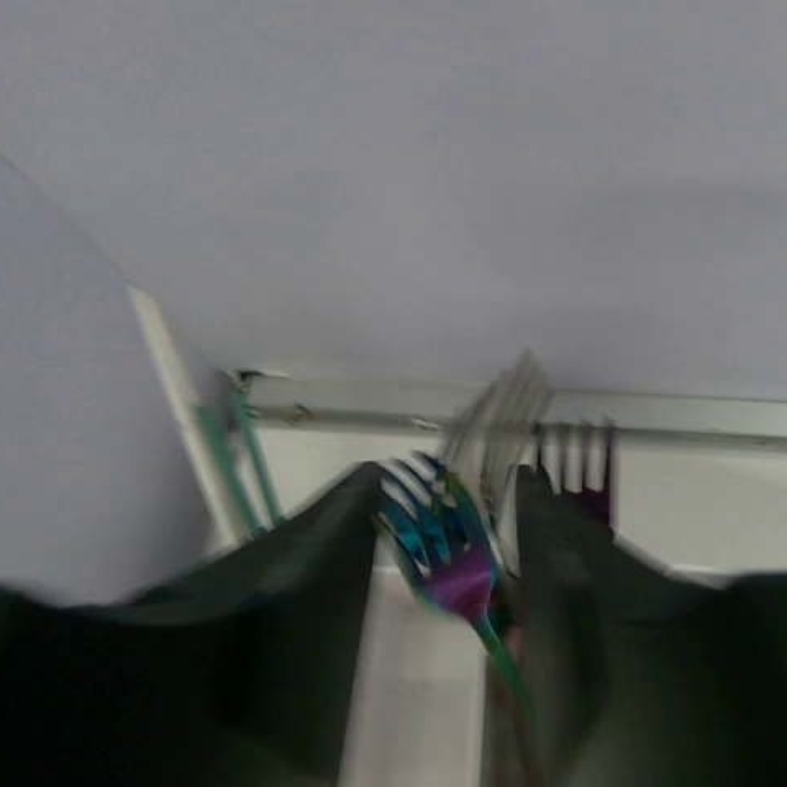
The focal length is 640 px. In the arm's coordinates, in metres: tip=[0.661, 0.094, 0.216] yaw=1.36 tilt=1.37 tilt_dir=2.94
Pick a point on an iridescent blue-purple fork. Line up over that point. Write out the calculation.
Iridescent blue-purple fork: at (445, 541)
Spot straight below the gripper: (455, 500)
Gap right in the picture ≈ -0.003 m
Gap up in the picture ≈ -0.011 m
Picture right, in the arm's axes = (cos(yaw), sin(yaw)) = (cos(1.36), sin(1.36)) = (0.209, 0.978)
Picture up, in the arm's axes = (-sin(yaw), cos(yaw)) = (-0.978, 0.209)
Move = gap right × picture right + gap up × picture up = -0.003 × (0.209, 0.978) + (-0.011) × (-0.978, 0.209) = (0.010, -0.005) m
Target = tip + move = (0.661, 0.094) + (0.010, -0.005) = (0.671, 0.089) m
Length of the move = √(0.010² + (-0.005)²) = 0.011 m
Lined up before moving (within 0.02 m)? 0.011 < 0.02, so yes
